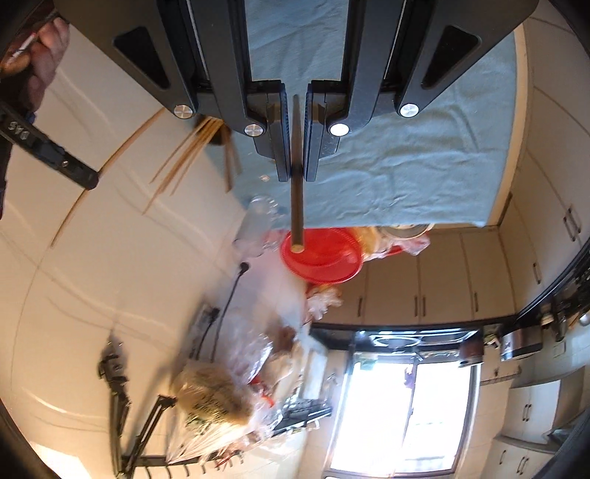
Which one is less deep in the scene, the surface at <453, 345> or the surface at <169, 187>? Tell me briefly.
The surface at <169, 187>.

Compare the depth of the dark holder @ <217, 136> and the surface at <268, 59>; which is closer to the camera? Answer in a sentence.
The nearer one is the surface at <268, 59>.

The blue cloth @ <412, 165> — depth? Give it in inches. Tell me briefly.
Around 16.4 inches.

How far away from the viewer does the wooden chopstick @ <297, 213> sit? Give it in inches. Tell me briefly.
4.5 inches.

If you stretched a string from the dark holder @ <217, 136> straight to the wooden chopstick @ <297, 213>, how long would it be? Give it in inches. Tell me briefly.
Close to 13.5 inches.

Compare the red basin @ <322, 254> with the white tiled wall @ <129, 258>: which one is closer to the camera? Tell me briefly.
The white tiled wall, I think.

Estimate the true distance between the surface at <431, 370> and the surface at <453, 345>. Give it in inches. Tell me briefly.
Somewhere around 11.4 inches.

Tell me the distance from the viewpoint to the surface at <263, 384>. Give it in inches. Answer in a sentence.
The depth is 27.9 inches.

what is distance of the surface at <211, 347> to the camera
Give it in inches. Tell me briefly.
Looks like 24.3 inches.

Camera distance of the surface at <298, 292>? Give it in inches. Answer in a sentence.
It's roughly 49.8 inches from the lens.

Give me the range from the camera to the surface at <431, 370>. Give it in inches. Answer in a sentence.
It's 54.5 inches away.

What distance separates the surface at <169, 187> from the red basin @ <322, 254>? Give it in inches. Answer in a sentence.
They're about 28.2 inches apart.

